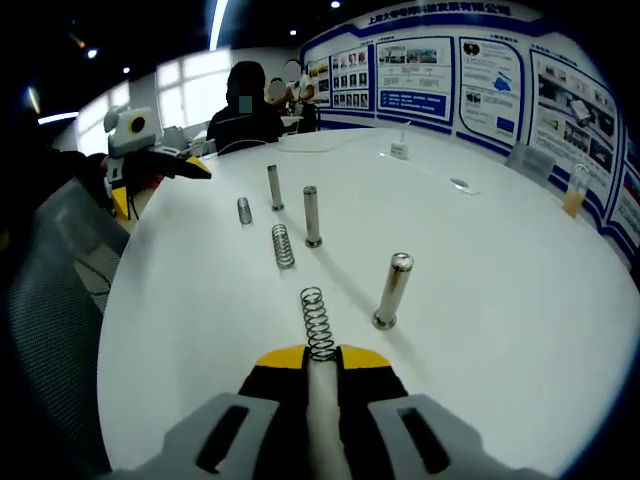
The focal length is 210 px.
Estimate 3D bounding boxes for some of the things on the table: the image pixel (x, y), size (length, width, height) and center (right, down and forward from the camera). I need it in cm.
silver metal pin: [384, 317]; [1.5, 0.9, 5.8]; [4.2, 3.3, 11.5] cm

